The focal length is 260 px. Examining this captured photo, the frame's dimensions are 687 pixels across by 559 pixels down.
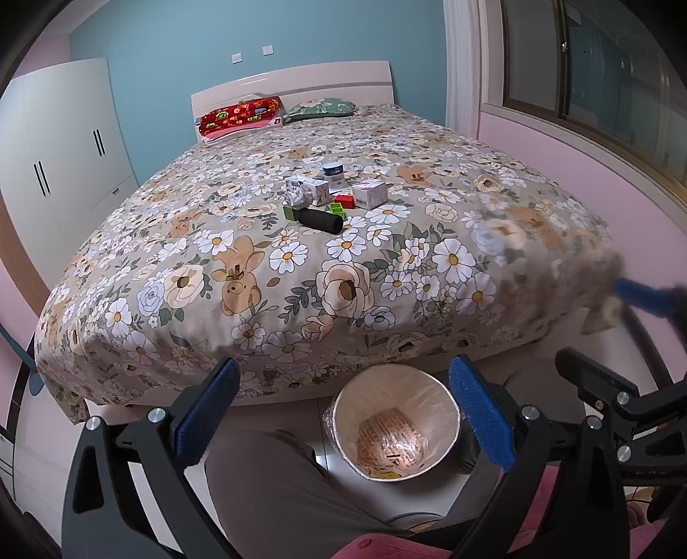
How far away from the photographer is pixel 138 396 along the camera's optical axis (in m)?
0.482

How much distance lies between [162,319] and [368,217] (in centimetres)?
40.7

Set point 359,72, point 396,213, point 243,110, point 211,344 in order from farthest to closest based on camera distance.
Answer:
point 359,72
point 243,110
point 396,213
point 211,344

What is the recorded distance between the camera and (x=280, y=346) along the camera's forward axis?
1.307 ft

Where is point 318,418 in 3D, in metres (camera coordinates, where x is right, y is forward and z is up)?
(-0.086, 0.735, -0.408)

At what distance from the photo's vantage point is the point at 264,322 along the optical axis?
37.9cm

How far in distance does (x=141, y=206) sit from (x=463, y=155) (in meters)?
1.261

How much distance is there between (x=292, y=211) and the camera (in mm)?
491

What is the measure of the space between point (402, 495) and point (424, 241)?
0.654 m

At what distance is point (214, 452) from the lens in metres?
0.279

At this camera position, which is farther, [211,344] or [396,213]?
[396,213]

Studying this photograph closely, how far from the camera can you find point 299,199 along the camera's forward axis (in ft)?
1.479

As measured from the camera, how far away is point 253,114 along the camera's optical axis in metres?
1.499

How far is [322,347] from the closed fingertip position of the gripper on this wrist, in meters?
0.302

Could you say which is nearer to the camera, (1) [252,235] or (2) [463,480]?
(1) [252,235]

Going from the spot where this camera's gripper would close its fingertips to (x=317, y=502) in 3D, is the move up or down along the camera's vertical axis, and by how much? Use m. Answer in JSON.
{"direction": "down", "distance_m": 0.218}

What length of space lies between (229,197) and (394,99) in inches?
82.68

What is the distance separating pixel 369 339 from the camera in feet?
1.430

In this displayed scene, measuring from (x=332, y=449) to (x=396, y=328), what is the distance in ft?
1.598

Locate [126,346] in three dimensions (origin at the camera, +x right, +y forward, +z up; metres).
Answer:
(-0.403, 0.346, -0.111)

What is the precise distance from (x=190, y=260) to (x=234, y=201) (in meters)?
0.250

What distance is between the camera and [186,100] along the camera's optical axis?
161.0cm

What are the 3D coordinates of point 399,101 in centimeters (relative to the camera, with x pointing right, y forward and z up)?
(48.7, 195.7, 169.9)

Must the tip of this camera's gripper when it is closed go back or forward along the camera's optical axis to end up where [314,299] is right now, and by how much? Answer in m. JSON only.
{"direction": "forward", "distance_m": 0.260}

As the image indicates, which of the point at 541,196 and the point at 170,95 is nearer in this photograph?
the point at 541,196

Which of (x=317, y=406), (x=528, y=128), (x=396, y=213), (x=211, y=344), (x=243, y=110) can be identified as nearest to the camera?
(x=211, y=344)

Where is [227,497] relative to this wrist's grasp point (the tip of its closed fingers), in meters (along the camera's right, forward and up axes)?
(-0.140, 0.080, -0.214)
